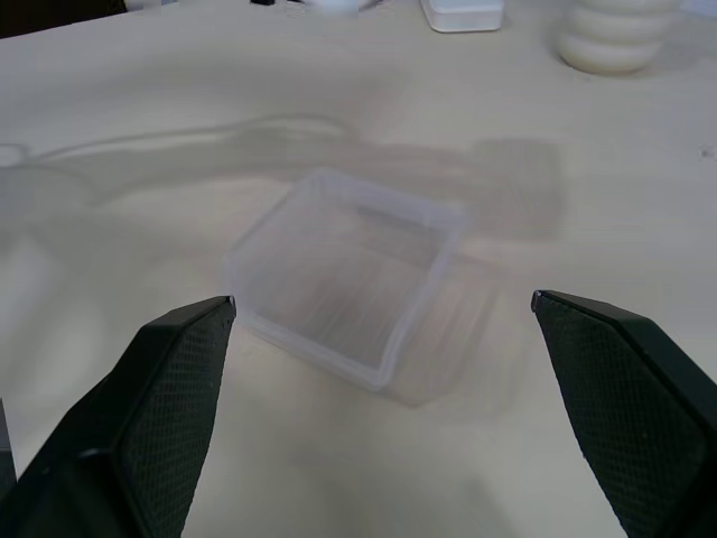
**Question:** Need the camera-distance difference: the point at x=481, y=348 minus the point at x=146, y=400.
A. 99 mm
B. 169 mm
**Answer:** B. 169 mm

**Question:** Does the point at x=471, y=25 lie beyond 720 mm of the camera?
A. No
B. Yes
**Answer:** A. No

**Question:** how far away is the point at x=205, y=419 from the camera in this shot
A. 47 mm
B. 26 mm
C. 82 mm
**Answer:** C. 82 mm

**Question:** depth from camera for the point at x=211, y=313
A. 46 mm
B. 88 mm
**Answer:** B. 88 mm

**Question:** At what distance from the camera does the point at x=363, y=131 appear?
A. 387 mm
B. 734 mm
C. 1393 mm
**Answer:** A. 387 mm

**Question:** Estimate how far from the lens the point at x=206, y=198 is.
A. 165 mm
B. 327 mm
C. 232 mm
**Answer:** B. 327 mm

